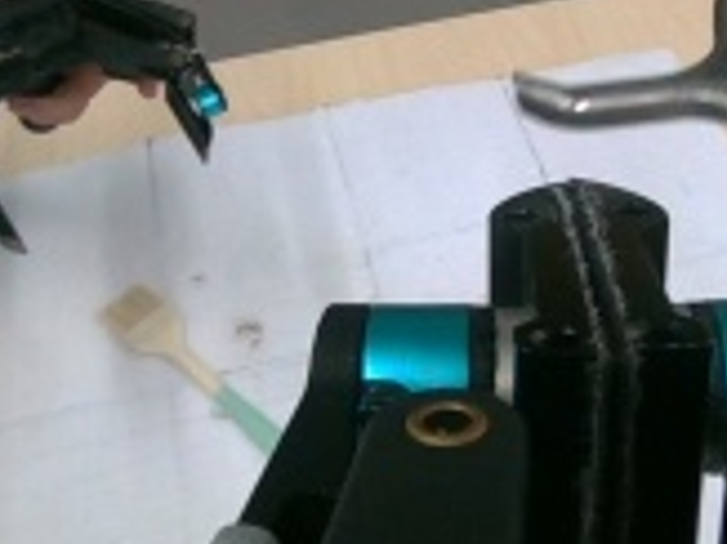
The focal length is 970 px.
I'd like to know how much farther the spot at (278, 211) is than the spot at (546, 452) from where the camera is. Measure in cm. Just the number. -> 54.6
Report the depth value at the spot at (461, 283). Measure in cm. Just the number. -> 58.1
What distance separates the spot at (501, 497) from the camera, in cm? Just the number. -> 6.3
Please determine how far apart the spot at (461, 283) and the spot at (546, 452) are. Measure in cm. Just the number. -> 50.0
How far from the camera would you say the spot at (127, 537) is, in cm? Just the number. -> 50.5
